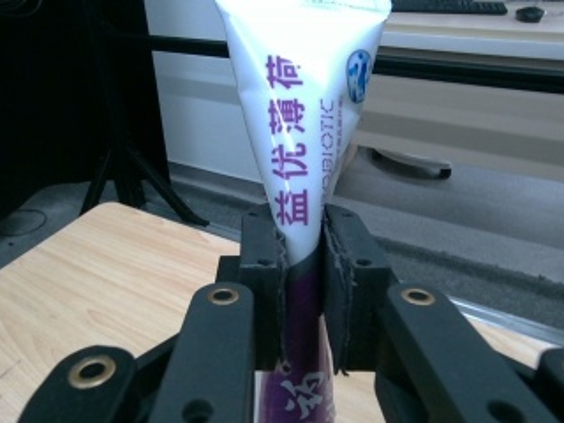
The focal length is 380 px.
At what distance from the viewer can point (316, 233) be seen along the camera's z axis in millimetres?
91

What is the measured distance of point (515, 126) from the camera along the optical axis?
1.178 metres

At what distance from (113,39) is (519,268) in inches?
62.07

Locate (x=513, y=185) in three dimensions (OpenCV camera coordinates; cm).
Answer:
(106.1, -11.7, 180.3)

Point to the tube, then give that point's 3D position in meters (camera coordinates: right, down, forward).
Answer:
(305, 115), at (0.005, -0.021, 0.083)

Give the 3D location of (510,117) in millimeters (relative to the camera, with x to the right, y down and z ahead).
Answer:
(681, -282, 1173)

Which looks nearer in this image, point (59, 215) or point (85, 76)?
point (85, 76)

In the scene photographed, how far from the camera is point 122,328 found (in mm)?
412

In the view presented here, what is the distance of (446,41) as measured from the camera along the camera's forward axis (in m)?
1.097

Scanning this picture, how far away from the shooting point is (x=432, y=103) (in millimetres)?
1247

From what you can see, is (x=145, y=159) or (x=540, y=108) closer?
(x=540, y=108)

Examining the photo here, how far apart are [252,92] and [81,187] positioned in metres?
1.998

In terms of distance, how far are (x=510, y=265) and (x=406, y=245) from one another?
0.349 m

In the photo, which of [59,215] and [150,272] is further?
[59,215]

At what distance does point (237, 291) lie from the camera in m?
0.071

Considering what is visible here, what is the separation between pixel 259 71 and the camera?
0.082 m

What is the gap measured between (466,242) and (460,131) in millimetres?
449

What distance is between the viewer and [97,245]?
20.75 inches
